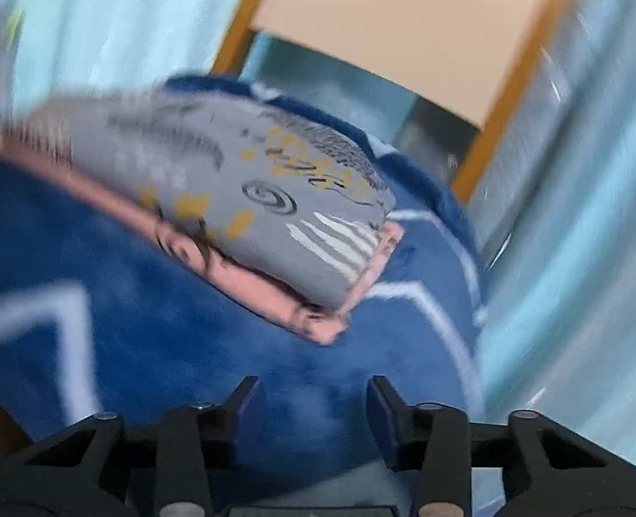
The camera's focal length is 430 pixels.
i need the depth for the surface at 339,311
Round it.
22 centimeters.

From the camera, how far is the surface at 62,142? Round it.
22 centimeters.

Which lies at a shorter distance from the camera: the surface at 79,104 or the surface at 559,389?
The surface at 79,104.

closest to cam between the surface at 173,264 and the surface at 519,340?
The surface at 173,264.

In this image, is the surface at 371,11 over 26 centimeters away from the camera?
Yes.

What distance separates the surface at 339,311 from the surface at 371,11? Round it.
39 centimeters.

